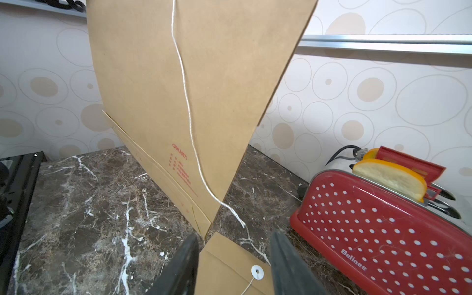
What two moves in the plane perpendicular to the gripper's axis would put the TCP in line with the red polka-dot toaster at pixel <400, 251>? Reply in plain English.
To line the gripper up with the red polka-dot toaster at pixel <400, 251> in its own frame, it should move 266 mm right and 172 mm down.

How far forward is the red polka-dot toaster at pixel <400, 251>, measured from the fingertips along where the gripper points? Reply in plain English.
Along the gripper's pointing direction, the red polka-dot toaster at pixel <400, 251> lies ahead of the fingertips by 107 mm.

